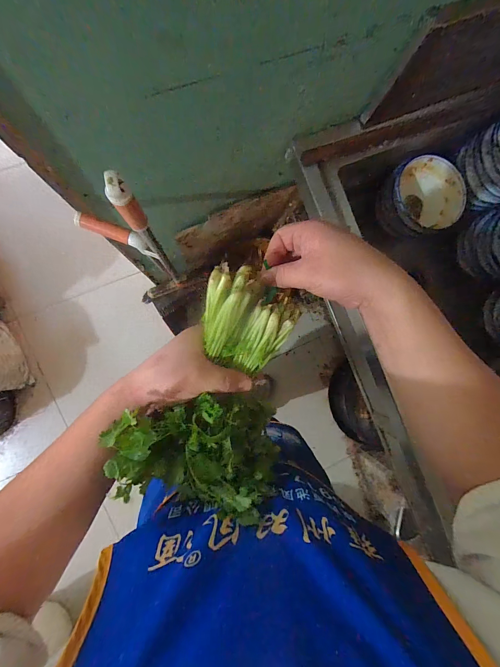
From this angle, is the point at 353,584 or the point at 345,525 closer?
the point at 353,584

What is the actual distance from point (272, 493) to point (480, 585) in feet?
0.61

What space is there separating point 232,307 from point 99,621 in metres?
0.25

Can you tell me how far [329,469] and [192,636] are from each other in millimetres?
1334

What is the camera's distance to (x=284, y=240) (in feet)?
1.02

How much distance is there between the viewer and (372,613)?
20.6cm

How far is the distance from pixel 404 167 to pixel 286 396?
0.96 m

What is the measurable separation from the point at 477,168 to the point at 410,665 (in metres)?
0.99

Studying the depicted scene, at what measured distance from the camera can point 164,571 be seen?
24.0 cm

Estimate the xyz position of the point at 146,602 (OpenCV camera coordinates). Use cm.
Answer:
(-7.6, 19.7, 21.6)

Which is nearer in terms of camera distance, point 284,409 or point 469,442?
point 469,442

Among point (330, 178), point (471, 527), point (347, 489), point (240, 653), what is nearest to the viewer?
point (240, 653)

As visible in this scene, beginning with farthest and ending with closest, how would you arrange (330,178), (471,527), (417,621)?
(330,178) → (471,527) → (417,621)

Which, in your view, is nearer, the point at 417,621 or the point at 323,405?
the point at 417,621

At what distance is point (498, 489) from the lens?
0.26m

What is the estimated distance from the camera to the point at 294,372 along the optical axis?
1360 millimetres

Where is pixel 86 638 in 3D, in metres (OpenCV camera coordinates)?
(-0.108, 0.201, 0.194)

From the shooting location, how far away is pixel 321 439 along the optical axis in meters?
1.38

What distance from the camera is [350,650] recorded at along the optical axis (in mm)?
184

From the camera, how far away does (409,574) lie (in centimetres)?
25.5

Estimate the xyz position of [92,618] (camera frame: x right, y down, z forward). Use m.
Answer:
(-0.110, 0.199, 0.205)

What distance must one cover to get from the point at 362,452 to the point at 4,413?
151.1 centimetres

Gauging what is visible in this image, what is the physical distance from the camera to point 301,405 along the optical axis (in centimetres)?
138.1
